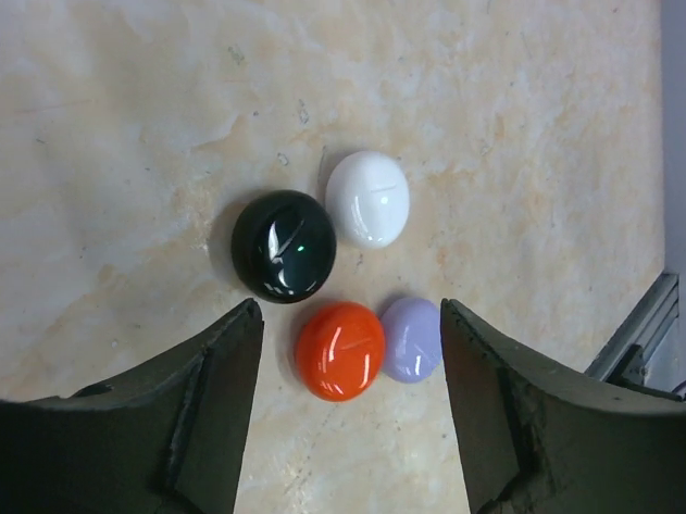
Question: Does the surface at (131, 323) lie farther from the camera than the white disc seen at (368, 198)? Return a boolean.
Answer: false

Question: Does the lilac disc seen at (412, 339) lie farther from the camera than the black disc seen at (284, 246)? Return a boolean.
Answer: true

Question: Does the surface at (625, 126) lie farther from the camera than the red disc seen at (340, 350)? Return a boolean.
Answer: true

